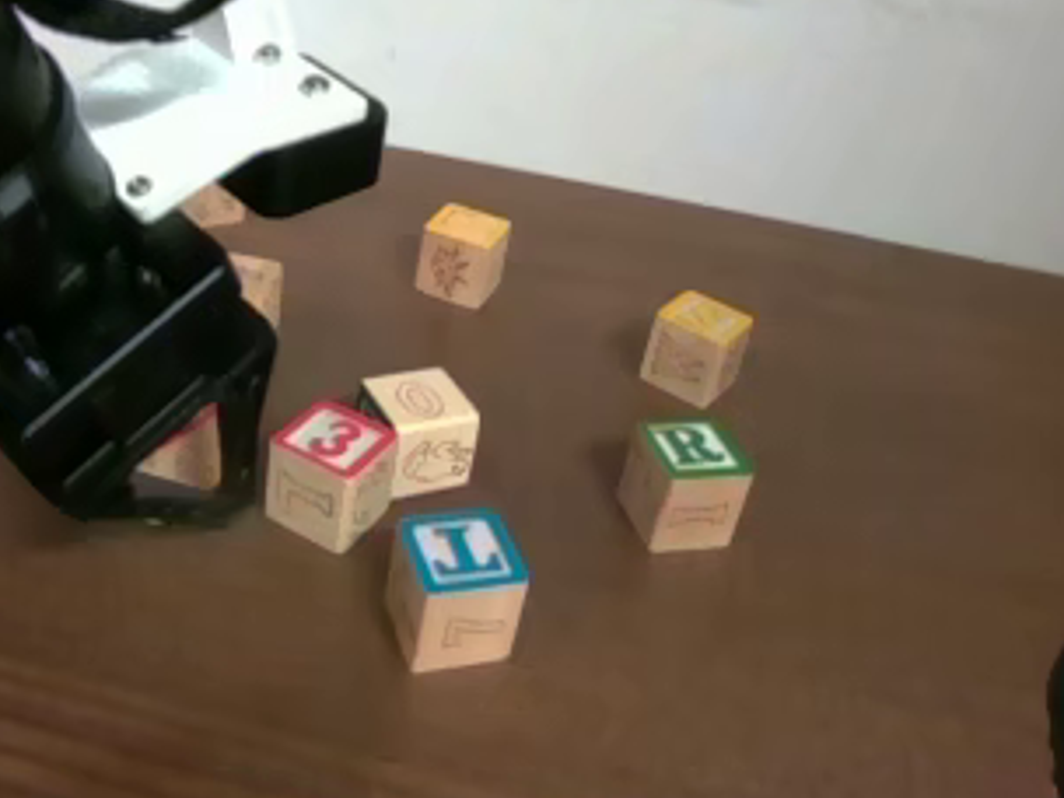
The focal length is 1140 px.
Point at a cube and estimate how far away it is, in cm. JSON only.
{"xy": [460, 579], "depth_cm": 30.4}
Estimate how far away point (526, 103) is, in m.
0.614
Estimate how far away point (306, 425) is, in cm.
35.5
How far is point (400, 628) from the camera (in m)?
0.322
